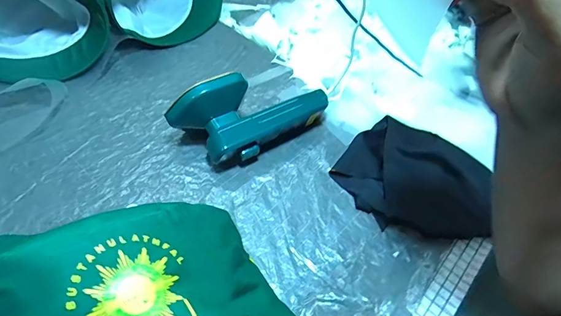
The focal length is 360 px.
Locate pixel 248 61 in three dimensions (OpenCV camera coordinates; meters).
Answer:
(-0.049, -0.148, 0.557)

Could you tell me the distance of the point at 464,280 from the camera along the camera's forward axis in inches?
13.82

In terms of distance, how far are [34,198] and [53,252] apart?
27.1cm

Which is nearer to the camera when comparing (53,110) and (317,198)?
(317,198)

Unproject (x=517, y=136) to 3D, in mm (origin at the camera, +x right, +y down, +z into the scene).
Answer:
(155, -14, 239)

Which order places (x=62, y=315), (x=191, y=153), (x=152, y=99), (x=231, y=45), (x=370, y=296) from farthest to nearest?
(x=231, y=45) → (x=152, y=99) → (x=191, y=153) → (x=370, y=296) → (x=62, y=315)

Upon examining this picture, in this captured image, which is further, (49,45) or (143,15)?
(143,15)

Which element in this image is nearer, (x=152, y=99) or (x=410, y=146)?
(x=410, y=146)

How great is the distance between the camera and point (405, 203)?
0.391 meters

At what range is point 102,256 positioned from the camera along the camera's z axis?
0.156 metres

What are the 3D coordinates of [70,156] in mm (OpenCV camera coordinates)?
(-236, -2, 410)

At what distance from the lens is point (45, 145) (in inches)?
16.46

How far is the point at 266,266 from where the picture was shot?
34.3 cm

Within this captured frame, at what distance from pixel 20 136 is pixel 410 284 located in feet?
1.500

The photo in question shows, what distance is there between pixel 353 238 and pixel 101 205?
259mm

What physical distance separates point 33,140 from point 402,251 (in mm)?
427

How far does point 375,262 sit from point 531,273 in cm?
12.9

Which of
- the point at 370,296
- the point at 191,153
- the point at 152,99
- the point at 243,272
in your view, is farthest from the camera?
the point at 152,99

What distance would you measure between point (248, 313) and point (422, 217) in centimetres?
26.6

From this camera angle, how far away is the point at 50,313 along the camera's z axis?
14.3 cm

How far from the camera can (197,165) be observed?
0.417m

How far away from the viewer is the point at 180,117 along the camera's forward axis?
1.335 ft

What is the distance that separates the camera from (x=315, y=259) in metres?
0.353
